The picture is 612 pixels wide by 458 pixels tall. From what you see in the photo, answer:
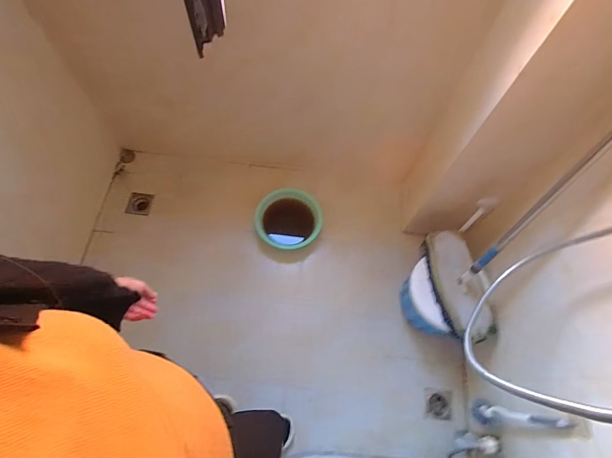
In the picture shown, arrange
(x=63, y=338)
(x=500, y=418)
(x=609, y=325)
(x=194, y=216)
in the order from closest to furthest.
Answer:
(x=63, y=338)
(x=609, y=325)
(x=500, y=418)
(x=194, y=216)

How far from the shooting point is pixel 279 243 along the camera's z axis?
152.8 centimetres

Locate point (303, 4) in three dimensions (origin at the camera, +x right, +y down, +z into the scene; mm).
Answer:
(-6, -633, 1034)

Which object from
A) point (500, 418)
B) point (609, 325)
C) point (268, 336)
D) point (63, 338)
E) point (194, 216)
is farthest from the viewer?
point (194, 216)

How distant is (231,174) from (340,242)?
58.3cm

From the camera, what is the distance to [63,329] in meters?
0.297

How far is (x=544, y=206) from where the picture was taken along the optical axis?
97.2 centimetres

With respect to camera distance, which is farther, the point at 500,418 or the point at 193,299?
the point at 193,299

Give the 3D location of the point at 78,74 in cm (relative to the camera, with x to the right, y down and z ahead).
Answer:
(-84.7, -57.6, 136.6)

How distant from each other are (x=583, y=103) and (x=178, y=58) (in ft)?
4.124

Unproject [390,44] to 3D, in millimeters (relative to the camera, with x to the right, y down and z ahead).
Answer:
(269, -587, 1162)

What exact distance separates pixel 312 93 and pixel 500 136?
67.8cm

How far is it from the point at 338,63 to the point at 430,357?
1.164m

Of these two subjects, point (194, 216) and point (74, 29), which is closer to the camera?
point (74, 29)

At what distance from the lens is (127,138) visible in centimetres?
159.2

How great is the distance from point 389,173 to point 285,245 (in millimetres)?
588

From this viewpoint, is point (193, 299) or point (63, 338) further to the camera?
point (193, 299)

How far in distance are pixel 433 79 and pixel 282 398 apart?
128.0cm

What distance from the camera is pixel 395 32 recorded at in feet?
3.692

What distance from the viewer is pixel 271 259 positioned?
1.540 metres

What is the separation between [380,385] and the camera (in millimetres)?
1420

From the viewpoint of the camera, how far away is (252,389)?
1361 millimetres

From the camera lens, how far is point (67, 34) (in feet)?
4.003
